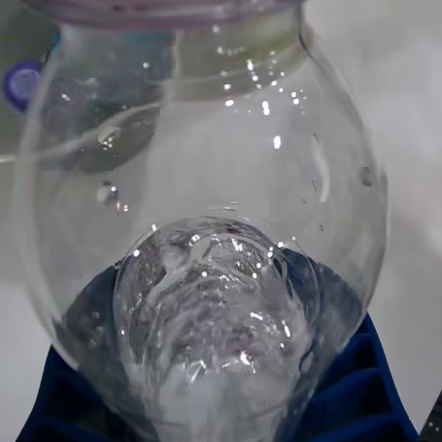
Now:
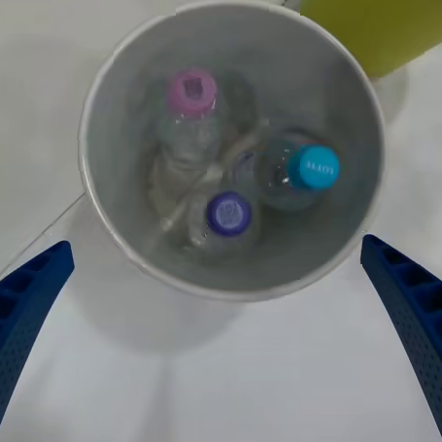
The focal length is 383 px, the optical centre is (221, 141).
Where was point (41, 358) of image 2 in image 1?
out of view
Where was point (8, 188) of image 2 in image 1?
out of view
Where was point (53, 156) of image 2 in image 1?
out of view
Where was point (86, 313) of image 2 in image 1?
out of view
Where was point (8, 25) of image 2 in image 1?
out of view
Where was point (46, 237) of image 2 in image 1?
out of view
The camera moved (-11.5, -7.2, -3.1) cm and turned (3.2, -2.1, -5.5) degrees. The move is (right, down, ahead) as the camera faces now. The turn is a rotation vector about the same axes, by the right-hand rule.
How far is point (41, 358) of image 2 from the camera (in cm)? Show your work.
Same point in image 1: out of view, so can't triangulate
Estimated depth ~ 40.6 cm
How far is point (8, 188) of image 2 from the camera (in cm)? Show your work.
Same point in image 1: out of view, so can't triangulate
Estimated depth ~ 45.4 cm
